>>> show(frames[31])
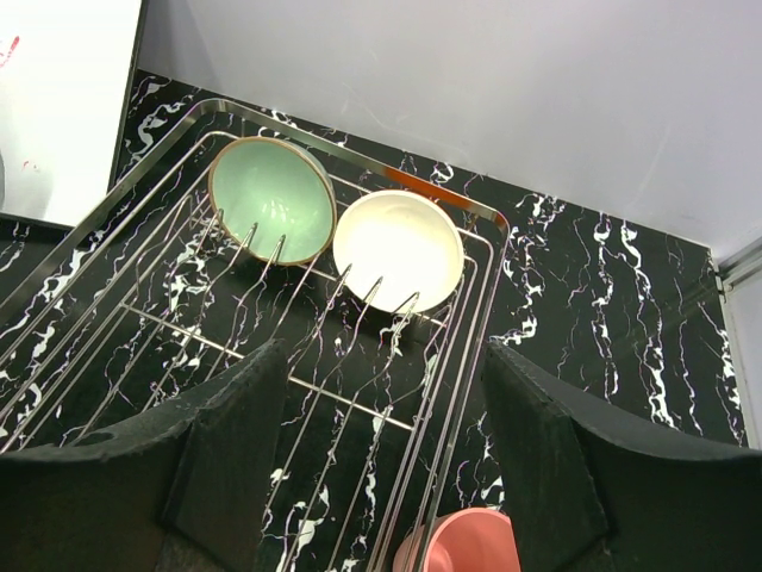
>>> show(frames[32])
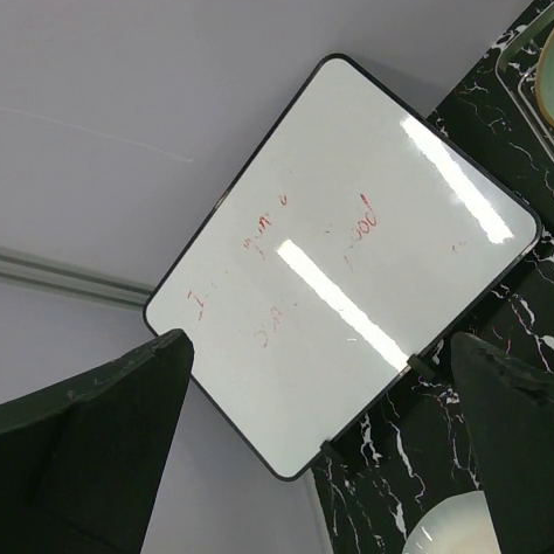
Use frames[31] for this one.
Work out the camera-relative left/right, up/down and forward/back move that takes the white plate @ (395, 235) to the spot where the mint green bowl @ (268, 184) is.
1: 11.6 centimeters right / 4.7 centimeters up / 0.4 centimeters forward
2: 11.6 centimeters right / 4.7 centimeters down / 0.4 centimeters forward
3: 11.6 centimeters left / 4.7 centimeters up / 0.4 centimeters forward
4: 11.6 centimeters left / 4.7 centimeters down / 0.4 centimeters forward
3
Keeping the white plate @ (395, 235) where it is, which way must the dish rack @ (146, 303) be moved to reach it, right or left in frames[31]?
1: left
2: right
2
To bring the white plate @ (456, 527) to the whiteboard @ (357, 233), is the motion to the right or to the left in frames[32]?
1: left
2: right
1
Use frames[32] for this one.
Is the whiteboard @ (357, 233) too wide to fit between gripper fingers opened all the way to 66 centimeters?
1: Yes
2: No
2
